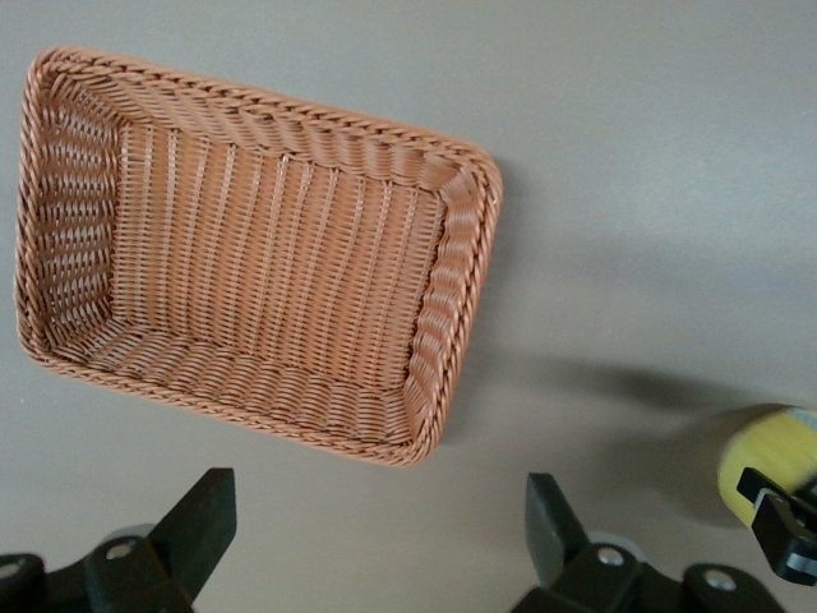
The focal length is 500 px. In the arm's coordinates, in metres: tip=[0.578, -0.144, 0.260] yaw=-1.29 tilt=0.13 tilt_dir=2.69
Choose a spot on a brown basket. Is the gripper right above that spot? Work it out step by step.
Brown basket: at (253, 258)
Spot straight below the gripper: (424, 336)
Error right in the image ≈ -0.143 m
Error up in the image ≈ 0.062 m
Image right, in the arm's axes = (cos(yaw), sin(yaw)) = (cos(-1.29), sin(-1.29)) = (0.277, -0.961)
Image up, in the arm's axes = (-sin(yaw), cos(yaw)) = (0.961, 0.277)
Move = error right × image right + error up × image up = -0.143 × (0.277, -0.961) + 0.062 × (0.961, 0.277) = (0.020, 0.155) m
New position = tip + move = (0.578, -0.144) + (0.020, 0.155) = (0.598, 0.011) m
Distance to move = √(0.020² + 0.155²) = 0.156 m
Lined up (within 0.02 m)? 0.156 ≥ 0.02, so no
